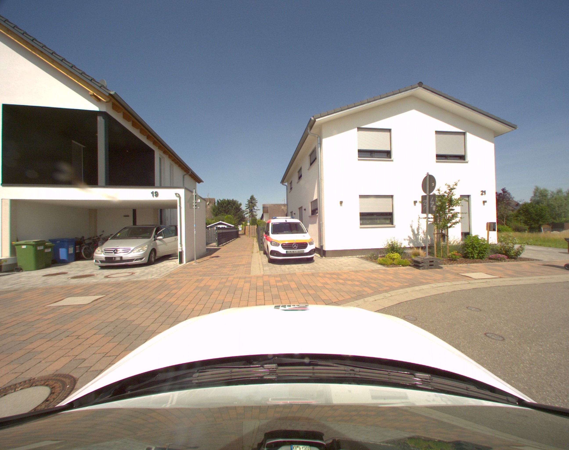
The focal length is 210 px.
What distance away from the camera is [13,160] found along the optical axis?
7.87 metres

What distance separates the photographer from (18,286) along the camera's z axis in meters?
5.51

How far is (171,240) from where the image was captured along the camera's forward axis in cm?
940

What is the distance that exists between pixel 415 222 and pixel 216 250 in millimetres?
11366

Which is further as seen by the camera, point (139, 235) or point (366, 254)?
point (139, 235)

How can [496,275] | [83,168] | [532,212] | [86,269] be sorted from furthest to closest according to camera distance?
[532,212], [83,168], [86,269], [496,275]

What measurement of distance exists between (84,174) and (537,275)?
1893 cm

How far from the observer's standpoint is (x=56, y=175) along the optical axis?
9668 millimetres

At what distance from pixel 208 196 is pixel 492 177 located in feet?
181

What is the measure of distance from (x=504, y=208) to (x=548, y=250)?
43547 mm

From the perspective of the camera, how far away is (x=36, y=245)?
773cm

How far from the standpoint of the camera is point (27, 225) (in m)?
8.31

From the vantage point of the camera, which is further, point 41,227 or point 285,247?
point 41,227

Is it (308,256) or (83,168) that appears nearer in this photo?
(308,256)

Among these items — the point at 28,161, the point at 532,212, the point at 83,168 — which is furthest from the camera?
the point at 532,212

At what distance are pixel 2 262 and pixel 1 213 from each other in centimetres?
175

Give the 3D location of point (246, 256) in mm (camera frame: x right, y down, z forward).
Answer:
(-2080, 1598, 10515)

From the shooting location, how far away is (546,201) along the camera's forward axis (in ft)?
167

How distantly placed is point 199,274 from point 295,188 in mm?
11257

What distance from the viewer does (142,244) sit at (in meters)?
7.99

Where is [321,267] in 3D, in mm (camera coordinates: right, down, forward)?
(1080, 1429, 7056)

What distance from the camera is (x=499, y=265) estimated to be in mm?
6935

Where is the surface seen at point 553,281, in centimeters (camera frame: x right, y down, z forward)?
(656, 141, 527)
